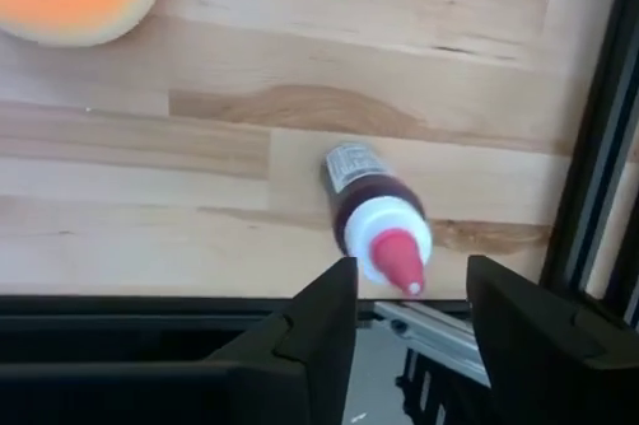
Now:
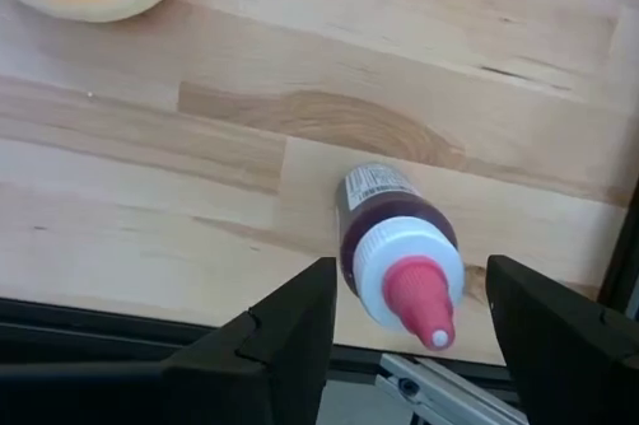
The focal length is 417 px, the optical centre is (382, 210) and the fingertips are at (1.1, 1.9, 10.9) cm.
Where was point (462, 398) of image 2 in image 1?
[446, 331]
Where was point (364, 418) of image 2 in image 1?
[365, 354]
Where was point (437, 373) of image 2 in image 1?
[422, 313]
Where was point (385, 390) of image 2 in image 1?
[380, 331]
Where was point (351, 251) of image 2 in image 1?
[342, 227]
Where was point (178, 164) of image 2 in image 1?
[176, 163]
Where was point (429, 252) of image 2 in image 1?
[403, 225]
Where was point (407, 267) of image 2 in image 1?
[388, 238]
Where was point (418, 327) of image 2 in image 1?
[398, 281]
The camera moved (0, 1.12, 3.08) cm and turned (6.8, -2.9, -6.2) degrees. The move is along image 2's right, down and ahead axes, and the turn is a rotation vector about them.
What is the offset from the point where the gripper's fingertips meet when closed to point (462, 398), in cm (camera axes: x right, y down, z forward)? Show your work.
In image 1: (446, 331)
Lens distortion: small, but there's too little parallax to triangulate reliably
Depth by eye ≈ 19.4 cm
Right of the camera ≈ 3.7 cm
Down from the camera ≈ 8.9 cm
From the fingertips = (right, down, depth) − fingertips = (3.7, 8.9, 19.4) − (1.1, 1.9, 10.9) = (2.6, 7.0, 8.5) cm
Would the fingertips close on that exact spot? no
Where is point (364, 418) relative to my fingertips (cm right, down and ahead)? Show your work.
In image 1: (365, 354)
Lens distortion: small
Corrected for the turn = (365, 354) rotated by (-6.8, 2.9, 6.2) degrees = (367, 410)
Parallax in y = 410 − 418 = -8 px, too small to triangulate
Depth by eye ≈ 22.0 cm
Right of the camera = (x − centre x) × depth / focal length = (364 − 382) × 22.0 / 417 = -0.9 cm
Down from the camera = (y − centre y) × depth / focal length = (418 − 210) × 22.0 / 417 = 11.0 cm
From the fingertips = (right, down, depth) − fingertips = (-0.9, 11.0, 22.0) − (1.1, 1.9, 10.9) = (-2.0, 9.1, 11.1) cm
Would the fingertips close on that exact spot? no
